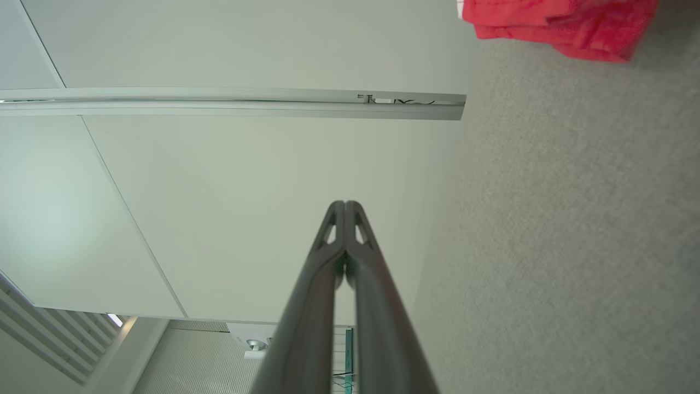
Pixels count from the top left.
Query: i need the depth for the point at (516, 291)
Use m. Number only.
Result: 0.22
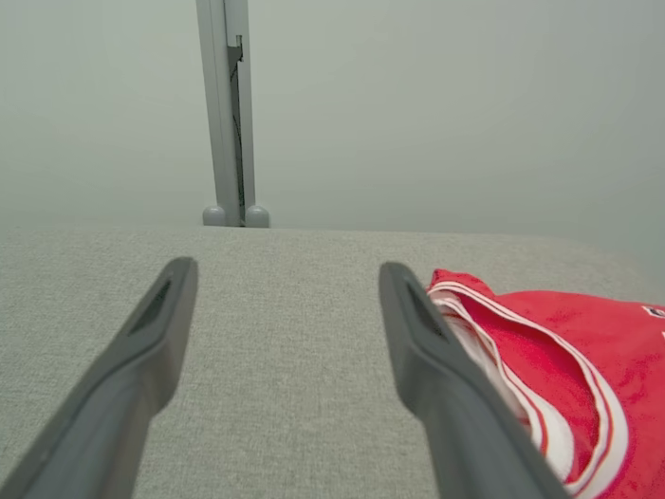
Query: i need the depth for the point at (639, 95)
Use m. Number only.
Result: 0.65
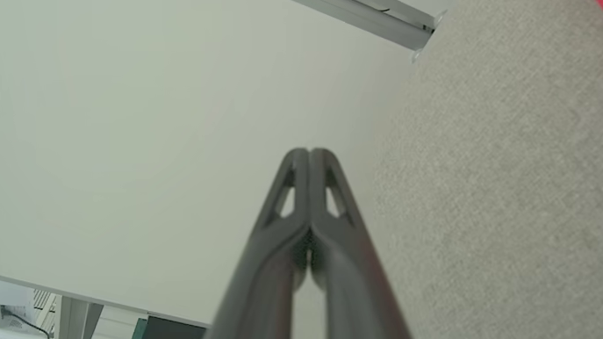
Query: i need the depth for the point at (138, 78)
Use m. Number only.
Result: 0.76
